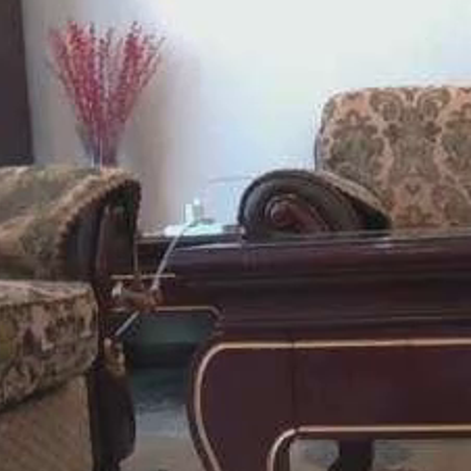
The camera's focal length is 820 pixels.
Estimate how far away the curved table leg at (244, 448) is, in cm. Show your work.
Actual size ≈ 9.9 cm
Edge pixels: (198, 452), (288, 445)
Size in the image = √((288 − 198)² + (452 − 445)²) = 90 px
Distance = focal length × actual size / size in the image = 820 × 9.9 / 90 = 90.2 cm
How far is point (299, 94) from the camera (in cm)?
299.9
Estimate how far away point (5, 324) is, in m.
1.183
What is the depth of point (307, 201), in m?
2.101
